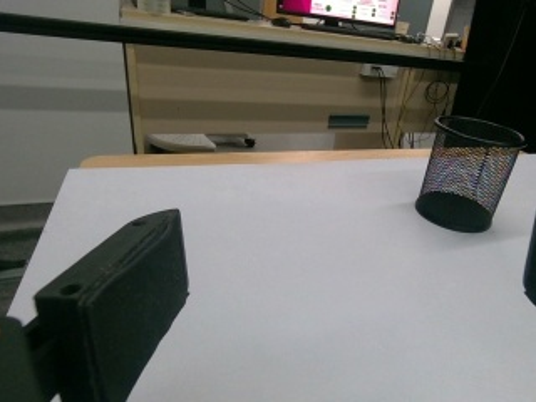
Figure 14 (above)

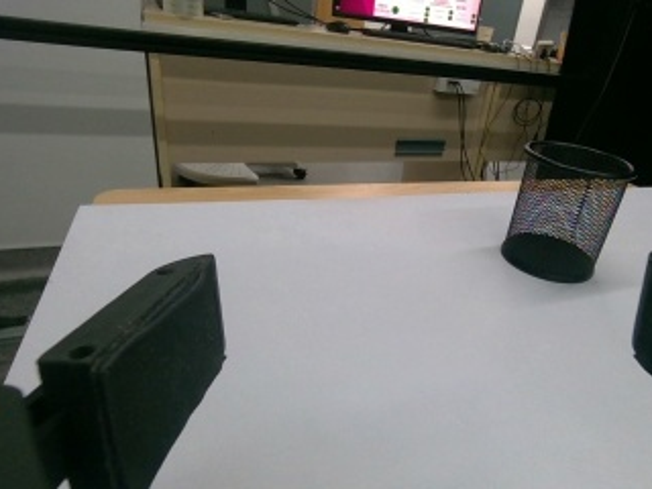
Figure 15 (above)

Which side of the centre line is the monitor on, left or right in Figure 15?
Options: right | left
right
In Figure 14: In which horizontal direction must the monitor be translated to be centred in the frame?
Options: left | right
left
